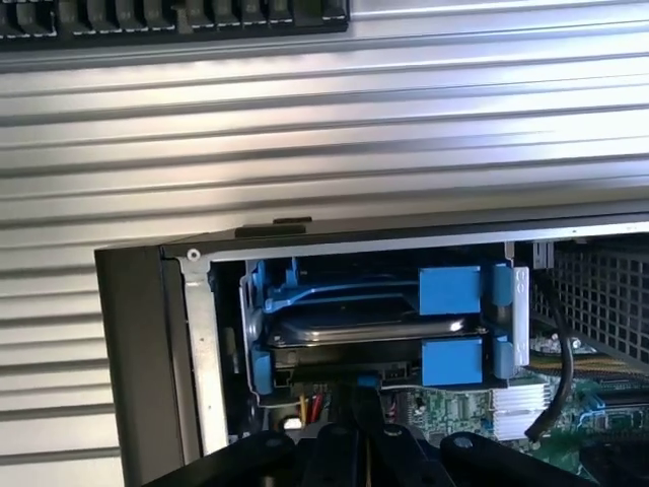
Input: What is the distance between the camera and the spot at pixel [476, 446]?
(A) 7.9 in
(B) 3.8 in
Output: B
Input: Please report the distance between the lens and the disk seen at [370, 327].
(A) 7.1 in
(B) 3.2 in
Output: A
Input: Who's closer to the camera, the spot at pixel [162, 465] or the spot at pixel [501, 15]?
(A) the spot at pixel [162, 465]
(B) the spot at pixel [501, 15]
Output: A
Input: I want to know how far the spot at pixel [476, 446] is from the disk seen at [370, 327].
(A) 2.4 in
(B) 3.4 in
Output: B
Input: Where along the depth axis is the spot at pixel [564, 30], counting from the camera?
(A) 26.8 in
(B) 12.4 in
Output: B
